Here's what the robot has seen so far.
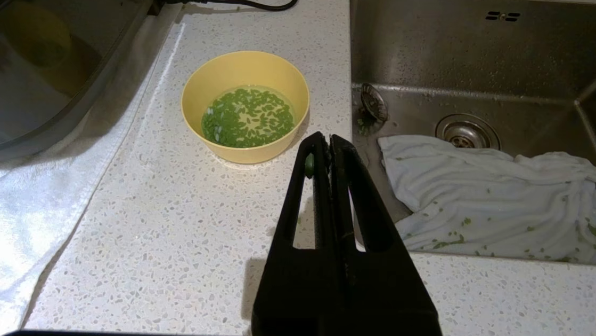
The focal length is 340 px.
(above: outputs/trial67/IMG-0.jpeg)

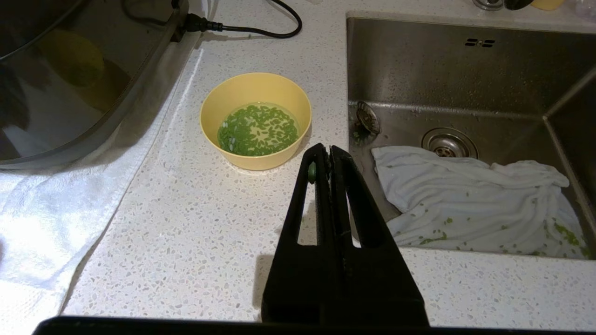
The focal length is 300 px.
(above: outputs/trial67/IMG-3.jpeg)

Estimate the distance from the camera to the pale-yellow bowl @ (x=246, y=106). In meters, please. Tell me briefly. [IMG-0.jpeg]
0.330 m, roughly.
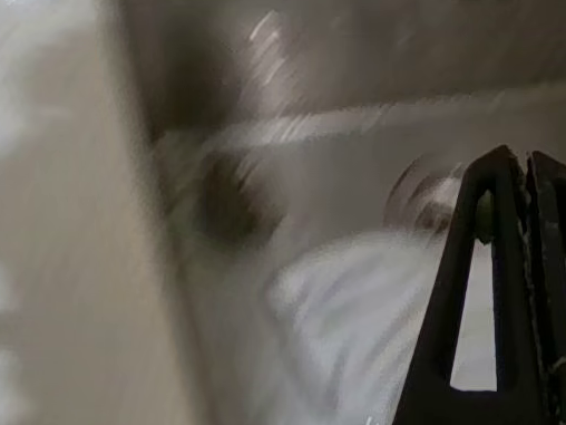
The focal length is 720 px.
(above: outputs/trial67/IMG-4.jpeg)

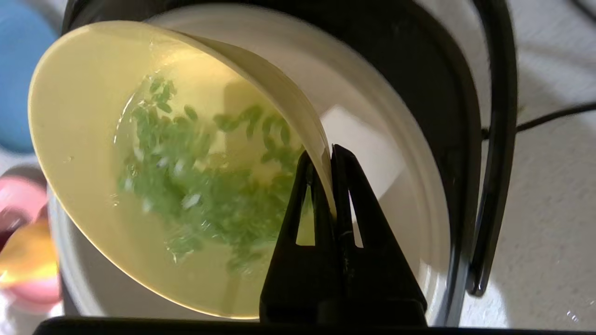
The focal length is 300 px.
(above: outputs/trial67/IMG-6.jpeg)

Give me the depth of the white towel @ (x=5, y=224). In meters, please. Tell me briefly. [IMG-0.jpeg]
It's about 0.281 m away.
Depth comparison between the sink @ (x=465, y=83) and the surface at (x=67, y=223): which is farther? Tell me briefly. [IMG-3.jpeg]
The sink @ (x=465, y=83), I'd say.
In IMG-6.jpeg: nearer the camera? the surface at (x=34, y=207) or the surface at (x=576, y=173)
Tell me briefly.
The surface at (x=576, y=173) is closer.
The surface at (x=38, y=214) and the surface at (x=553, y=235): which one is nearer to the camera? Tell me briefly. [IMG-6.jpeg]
That's the surface at (x=553, y=235).
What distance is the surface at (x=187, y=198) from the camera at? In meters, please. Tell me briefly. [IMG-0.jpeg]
0.295 m from the camera.
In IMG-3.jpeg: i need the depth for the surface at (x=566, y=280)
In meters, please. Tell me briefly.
0.266 m.
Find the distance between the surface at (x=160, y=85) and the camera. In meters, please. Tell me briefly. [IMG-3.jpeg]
Somewhere near 0.372 m.
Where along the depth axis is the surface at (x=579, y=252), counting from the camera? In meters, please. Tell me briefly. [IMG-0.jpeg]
Depth: 0.413 m.
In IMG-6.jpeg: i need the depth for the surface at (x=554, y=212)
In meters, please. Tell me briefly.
I'd estimate 0.253 m.
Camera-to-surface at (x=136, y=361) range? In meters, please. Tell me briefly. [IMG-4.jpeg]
I'd estimate 0.323 m.
